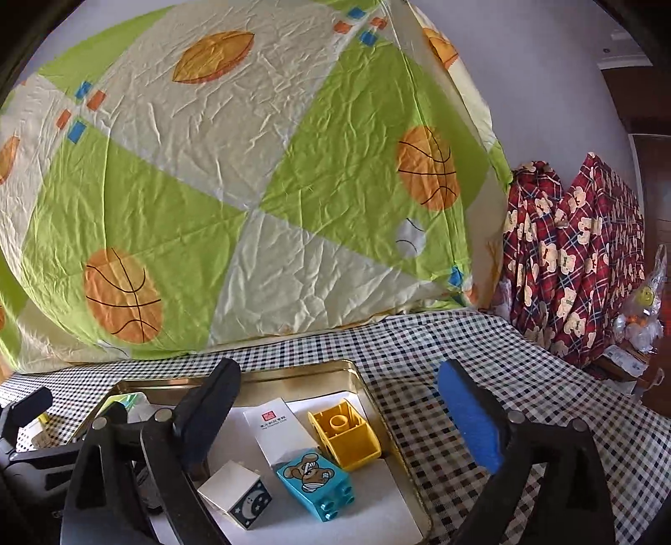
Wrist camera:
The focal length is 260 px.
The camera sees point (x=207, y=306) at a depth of 34 centimetres.
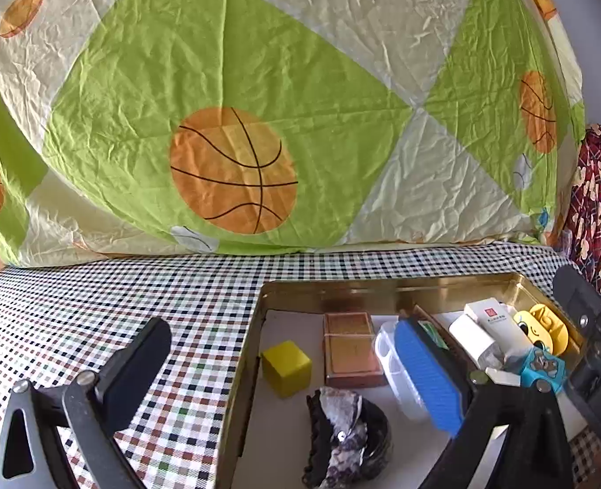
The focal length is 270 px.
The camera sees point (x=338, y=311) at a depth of 24 centimetres.
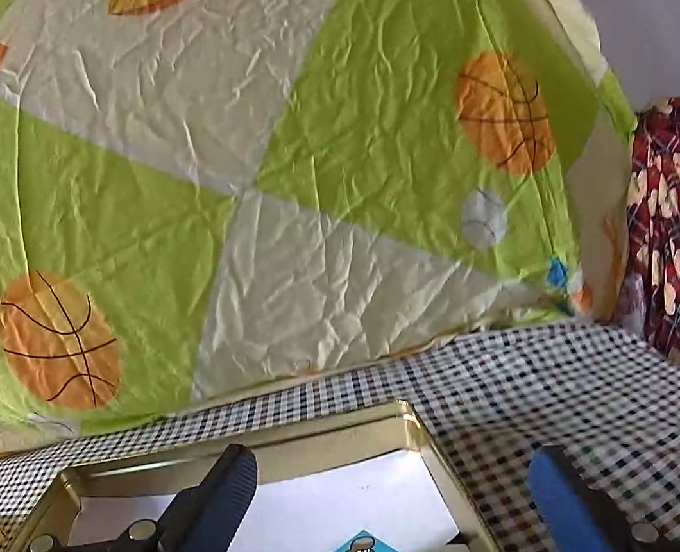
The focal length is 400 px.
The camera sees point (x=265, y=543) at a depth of 19 centimetres.
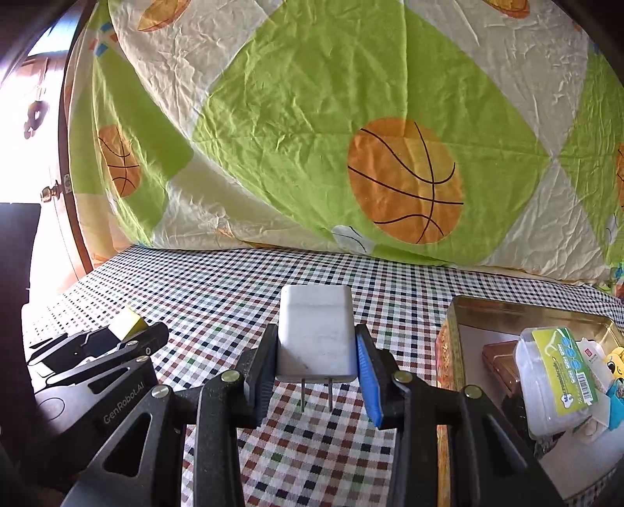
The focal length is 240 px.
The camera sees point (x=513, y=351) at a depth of 15 centimetres.
